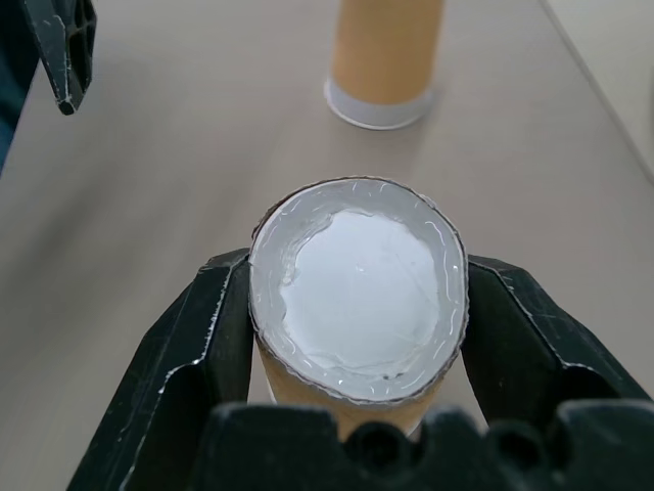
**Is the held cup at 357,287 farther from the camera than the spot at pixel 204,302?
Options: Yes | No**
Yes

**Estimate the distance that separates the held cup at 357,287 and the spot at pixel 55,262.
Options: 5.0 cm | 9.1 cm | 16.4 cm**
16.4 cm

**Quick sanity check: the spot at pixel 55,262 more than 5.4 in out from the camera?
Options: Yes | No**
Yes

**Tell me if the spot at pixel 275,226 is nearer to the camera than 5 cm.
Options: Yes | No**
No

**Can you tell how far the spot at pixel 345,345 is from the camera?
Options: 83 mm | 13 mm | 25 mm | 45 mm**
83 mm

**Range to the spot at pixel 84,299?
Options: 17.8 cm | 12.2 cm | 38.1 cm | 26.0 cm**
17.8 cm

